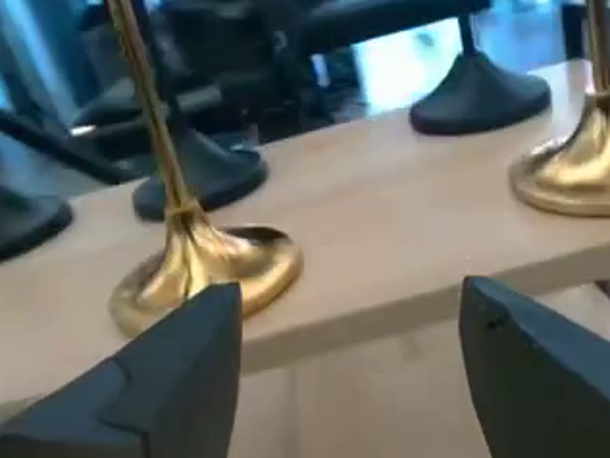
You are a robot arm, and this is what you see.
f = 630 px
Estimate depth: the surface at (318, 256). Roughly 0.223 m.
between the surface at (183, 253) and the surface at (356, 156) which is further from camera The surface at (356, 156).
How much distance lies between the surface at (183, 253) and the surface at (356, 156), point to point? About 0.130 m.
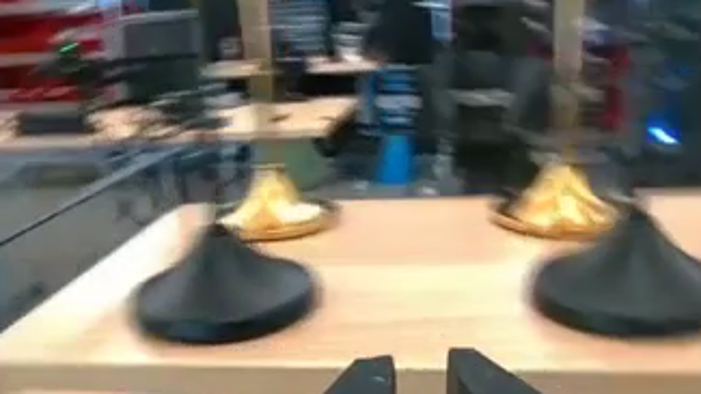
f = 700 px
Estimate depth: the surface at (551, 274). Roughly 0.244 m.
between the surface at (451, 257) and the surface at (363, 334) which is further from camera The surface at (451, 257).
How much distance lies between the surface at (227, 250) and the surface at (451, 257), point to point? About 0.094 m.
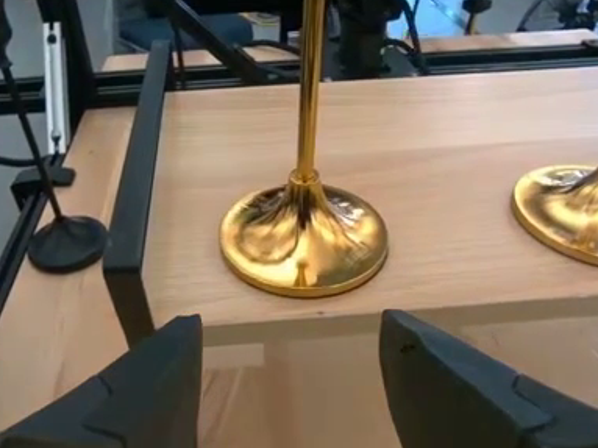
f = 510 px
Estimate depth: the surface at (105, 119). Roughly 0.600 m.
between the surface at (583, 228) and the surface at (222, 119) which is further from camera The surface at (222, 119).
How much distance lies between the surface at (222, 119) and the surface at (56, 7), point to point? About 0.371 m.
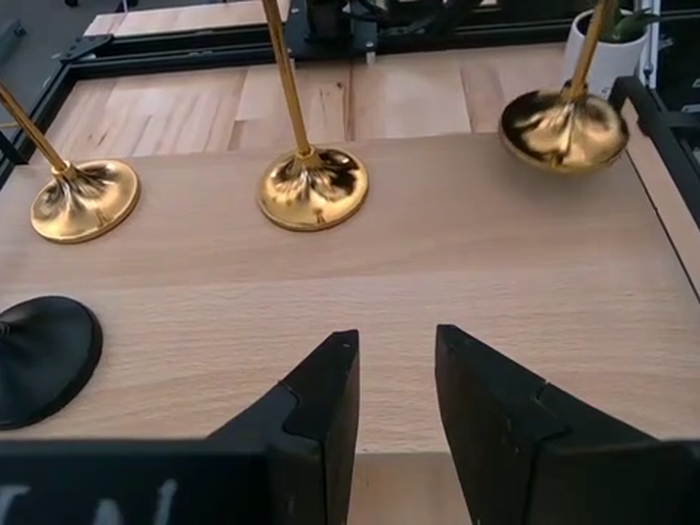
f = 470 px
Estimate depth: the surface at (269, 158). Roughly 0.312 m.
between the surface at (598, 413) and the surface at (31, 341) which is further from camera The surface at (31, 341).
How much distance lies between the surface at (31, 341) and the surface at (479, 255), point to point? About 0.226 m.
